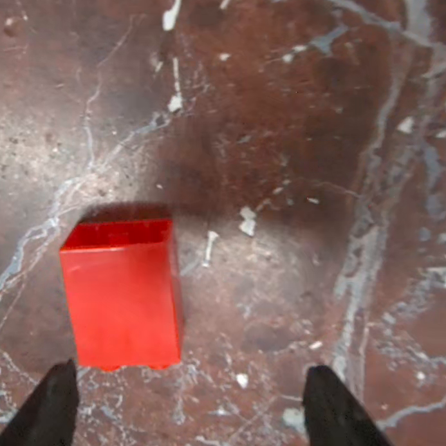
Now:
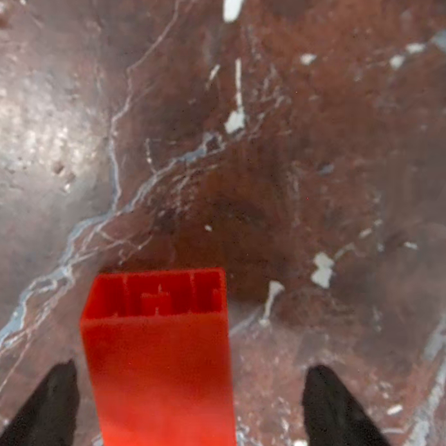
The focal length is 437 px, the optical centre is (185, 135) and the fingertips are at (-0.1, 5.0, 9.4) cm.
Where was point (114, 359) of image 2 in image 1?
[86, 283]
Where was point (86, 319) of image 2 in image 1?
[64, 249]
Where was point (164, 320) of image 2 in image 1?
[123, 249]
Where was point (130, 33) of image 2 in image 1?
[99, 39]
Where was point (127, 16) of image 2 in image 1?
[96, 27]
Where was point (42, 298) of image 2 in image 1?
[35, 245]
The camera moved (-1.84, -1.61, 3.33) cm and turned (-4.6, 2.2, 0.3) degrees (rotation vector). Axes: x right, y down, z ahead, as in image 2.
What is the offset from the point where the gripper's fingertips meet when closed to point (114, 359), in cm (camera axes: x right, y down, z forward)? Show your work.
Match in image 1: (86, 283)
Lens distortion: small
Corrected for the turn = (86, 283) rotated by (4.6, -2.2, -0.3) degrees = (71, 247)
Disparity in y = 247 - 359 = -112 px
Pixels from centre = 247 - 135 = 112 px
Depth = (focal length * move down - pixels from centre * move ahead) / disparity = (437 * (-1.61) - 112 * 3.33) / (-112) = (-703.57 - 372.96) / (-112) = -1076.53 / (-112) = 9.6 cm
Right of the camera: about -1.6 cm
Down from the camera: about 4.6 cm
From the fingertips = (right, down, depth) - fingertips = (-1.6, 4.6, 9.6) - (-0.1, 5.0, 9.4) = (-1.5, -0.4, 0.2) cm
Would closing now pinch that exact spot? yes
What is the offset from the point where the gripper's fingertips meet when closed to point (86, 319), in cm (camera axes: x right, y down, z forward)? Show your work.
Match in image 1: (64, 249)
Lens distortion: small
Corrected for the turn = (64, 249) rotated by (4.6, -2.2, -0.3) degrees = (49, 214)
Disparity in y = 214 - 319 = -105 px
Pixels from centre = 214 - 135 = 79 px
Depth = (focal length * move down - pixels from centre * move ahead) / disparity = (437 * (-1.61) - 79 * 3.33) / (-105) = (-703.57 - 263.07) / (-105) = -966.64 / (-105) = 9.2 cm
Right of the camera: about -2.1 cm
Down from the camera: about 3.6 cm
From the fingertips = (right, down, depth) - fingertips = (-2.1, 3.6, 9.2) - (-0.1, 5.0, 9.4) = (-2.0, -1.4, -0.2) cm
Would closing now pinch that exact spot? maybe
